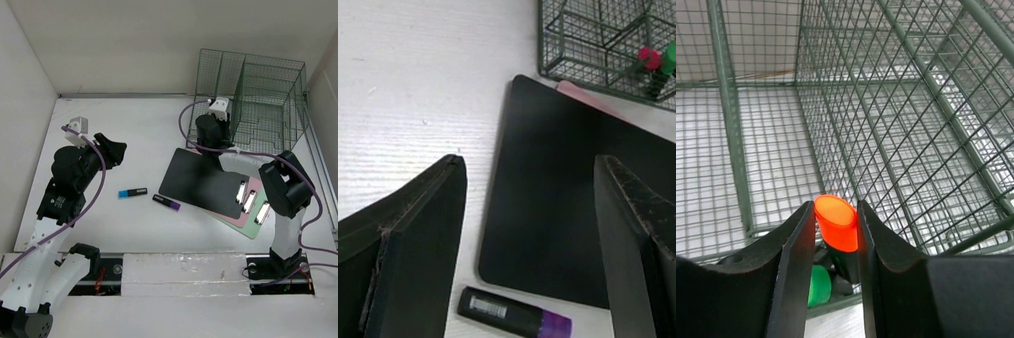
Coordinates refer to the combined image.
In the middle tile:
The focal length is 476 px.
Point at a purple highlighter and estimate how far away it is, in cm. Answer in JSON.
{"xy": [514, 314], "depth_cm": 39.7}
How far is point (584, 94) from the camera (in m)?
0.553
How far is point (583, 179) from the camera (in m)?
0.502
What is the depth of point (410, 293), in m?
0.089
